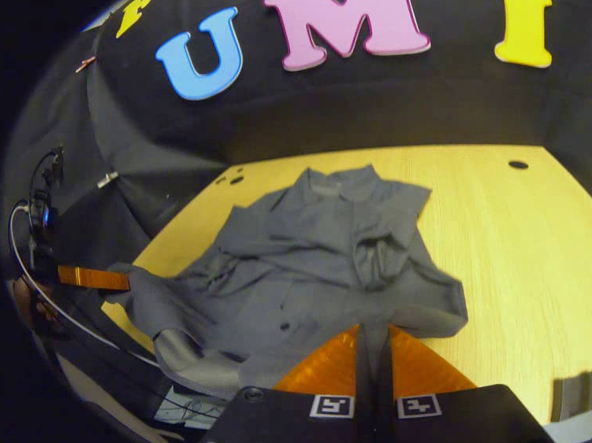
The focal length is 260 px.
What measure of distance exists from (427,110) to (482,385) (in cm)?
65.7

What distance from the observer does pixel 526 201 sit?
32.2 cm

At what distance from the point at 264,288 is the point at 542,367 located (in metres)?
0.372

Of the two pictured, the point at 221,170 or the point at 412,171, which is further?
the point at 221,170

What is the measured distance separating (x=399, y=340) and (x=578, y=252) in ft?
1.178

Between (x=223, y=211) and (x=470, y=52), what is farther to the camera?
(x=223, y=211)

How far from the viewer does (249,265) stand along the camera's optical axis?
0.398 m

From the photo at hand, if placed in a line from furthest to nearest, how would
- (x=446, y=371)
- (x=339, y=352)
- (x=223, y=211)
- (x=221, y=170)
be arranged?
(x=221, y=170) → (x=223, y=211) → (x=339, y=352) → (x=446, y=371)

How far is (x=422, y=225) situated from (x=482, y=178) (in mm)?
219

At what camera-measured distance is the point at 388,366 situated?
0.090m

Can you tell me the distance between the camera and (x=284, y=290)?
338 mm

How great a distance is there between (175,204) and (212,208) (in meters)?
0.392

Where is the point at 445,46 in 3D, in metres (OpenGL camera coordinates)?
(0.284, 0.451, -0.354)

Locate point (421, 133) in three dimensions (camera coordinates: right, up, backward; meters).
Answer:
(0.324, 0.278, -0.585)

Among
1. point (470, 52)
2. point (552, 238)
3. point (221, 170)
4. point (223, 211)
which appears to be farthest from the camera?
point (221, 170)

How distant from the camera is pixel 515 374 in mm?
134

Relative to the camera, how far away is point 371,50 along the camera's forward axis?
0.432m

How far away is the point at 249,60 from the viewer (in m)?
0.537

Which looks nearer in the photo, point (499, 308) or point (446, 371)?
point (446, 371)

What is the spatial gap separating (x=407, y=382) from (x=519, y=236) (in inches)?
14.12

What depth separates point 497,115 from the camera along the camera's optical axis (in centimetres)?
43.9

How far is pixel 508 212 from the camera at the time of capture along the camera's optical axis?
0.320 meters

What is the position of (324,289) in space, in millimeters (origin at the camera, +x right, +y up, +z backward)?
(34, -101, -319)
